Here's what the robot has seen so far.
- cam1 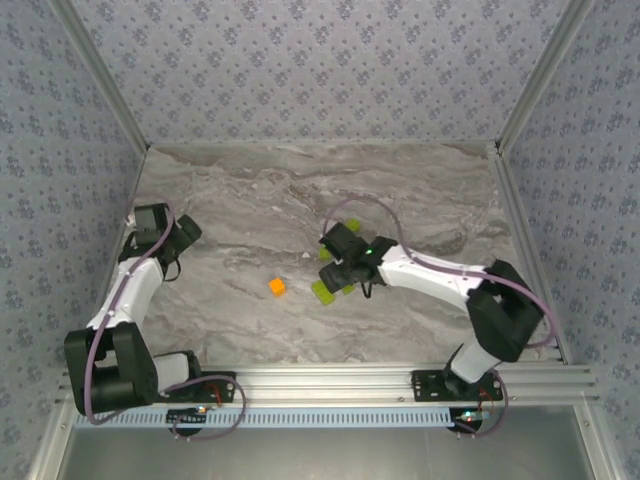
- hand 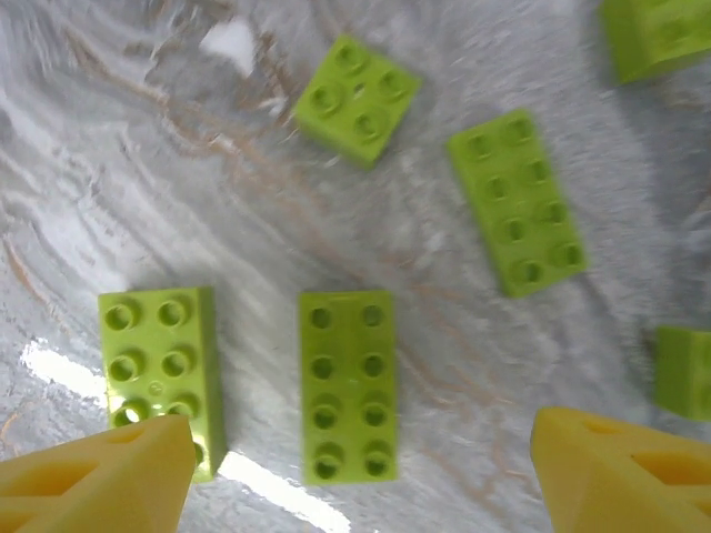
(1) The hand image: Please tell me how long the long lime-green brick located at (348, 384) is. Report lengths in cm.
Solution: about 6.2 cm
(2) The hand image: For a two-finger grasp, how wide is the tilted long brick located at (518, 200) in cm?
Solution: about 3.1 cm
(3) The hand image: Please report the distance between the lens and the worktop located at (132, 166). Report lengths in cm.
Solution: about 15.7 cm
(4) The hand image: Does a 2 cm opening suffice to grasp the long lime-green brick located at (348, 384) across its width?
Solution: no
